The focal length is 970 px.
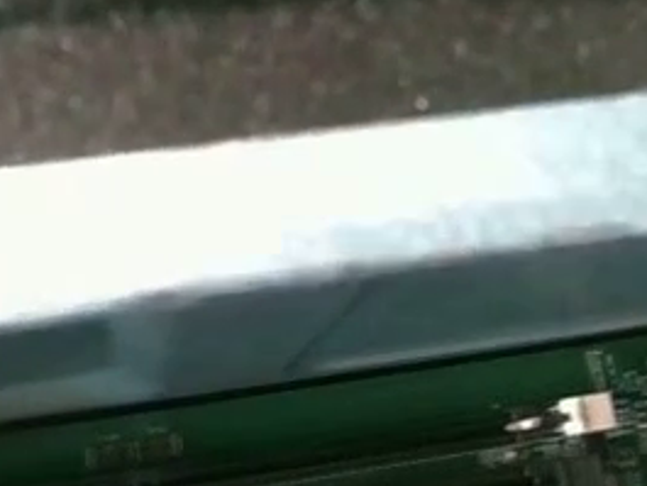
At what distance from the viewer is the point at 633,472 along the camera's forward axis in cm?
18.7

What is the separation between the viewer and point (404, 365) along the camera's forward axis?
185 millimetres

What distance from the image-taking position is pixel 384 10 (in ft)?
0.114

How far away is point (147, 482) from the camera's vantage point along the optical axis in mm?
171

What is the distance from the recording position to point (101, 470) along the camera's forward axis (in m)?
0.170

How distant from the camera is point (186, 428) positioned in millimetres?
175

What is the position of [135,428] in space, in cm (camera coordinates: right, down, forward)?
(-3.4, 3.4, 17.3)

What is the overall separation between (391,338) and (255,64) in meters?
0.133

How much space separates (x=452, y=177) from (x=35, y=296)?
15 mm

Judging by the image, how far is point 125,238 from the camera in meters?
0.032

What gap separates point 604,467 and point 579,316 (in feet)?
0.098

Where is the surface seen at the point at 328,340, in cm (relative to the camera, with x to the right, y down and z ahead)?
(0.1, 1.5, 14.7)

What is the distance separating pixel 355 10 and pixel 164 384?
0.143m

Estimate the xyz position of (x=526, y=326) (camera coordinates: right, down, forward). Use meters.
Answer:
(0.036, 0.015, 0.176)

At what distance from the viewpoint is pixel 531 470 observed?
0.179m

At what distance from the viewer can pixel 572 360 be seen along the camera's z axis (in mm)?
190
